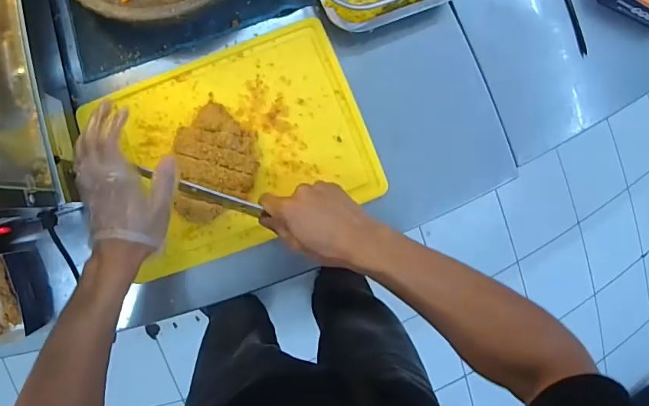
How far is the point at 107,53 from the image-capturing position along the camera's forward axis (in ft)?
1.857

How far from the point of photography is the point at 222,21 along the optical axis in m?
0.579

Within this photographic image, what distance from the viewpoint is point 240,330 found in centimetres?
83.9

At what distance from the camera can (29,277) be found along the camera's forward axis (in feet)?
1.762

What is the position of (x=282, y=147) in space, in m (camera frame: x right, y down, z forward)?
(-0.052, -0.069, 0.580)

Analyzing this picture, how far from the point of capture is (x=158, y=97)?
562mm

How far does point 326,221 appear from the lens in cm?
48.3

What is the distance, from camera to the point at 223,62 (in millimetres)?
571

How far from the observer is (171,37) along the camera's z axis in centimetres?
57.1

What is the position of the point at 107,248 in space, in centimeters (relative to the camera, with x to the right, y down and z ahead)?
(-21.1, 5.1, 43.0)

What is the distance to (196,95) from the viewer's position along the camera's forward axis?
563 mm

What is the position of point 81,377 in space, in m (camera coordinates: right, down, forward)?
(-0.218, 0.175, 0.382)

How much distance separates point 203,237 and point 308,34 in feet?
0.969

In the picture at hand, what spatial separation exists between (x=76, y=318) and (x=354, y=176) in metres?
0.358
